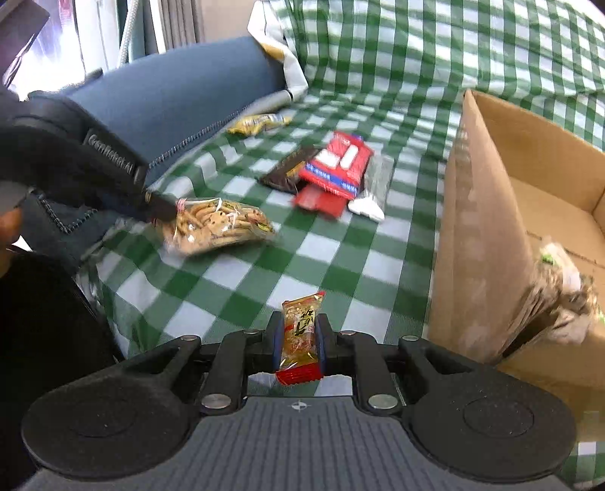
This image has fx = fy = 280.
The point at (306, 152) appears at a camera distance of 14 in.
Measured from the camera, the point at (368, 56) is 19 in away.
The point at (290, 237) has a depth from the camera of 11 in.
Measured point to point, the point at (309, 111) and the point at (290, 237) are 13 in apart.
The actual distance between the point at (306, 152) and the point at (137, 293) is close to 11 in.
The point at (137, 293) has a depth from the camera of 8 in.
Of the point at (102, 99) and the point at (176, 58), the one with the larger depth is the point at (176, 58).
